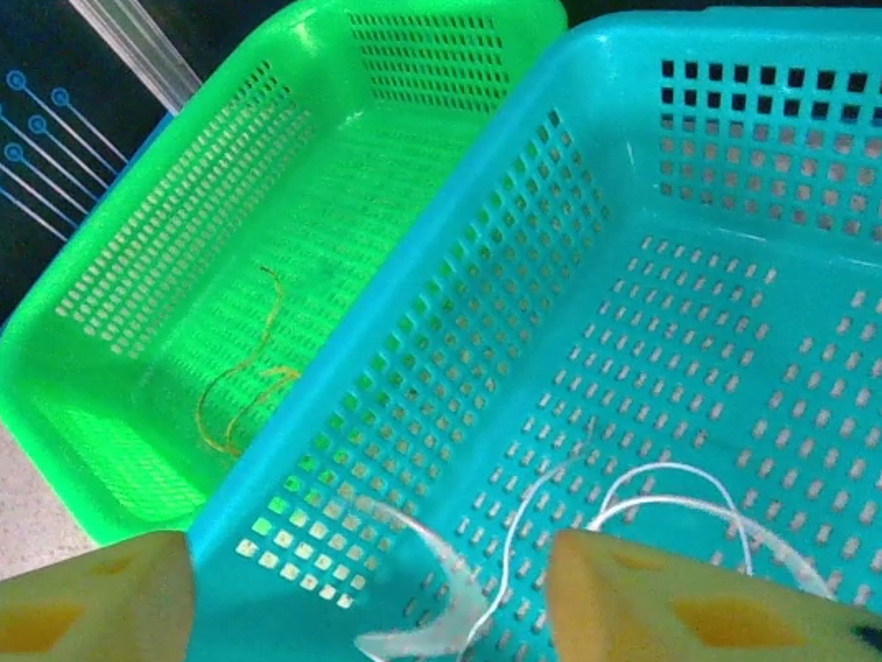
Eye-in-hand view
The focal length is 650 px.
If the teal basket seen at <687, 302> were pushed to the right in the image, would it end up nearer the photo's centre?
no

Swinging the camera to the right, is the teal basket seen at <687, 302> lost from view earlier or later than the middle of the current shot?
later

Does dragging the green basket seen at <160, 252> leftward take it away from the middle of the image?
yes

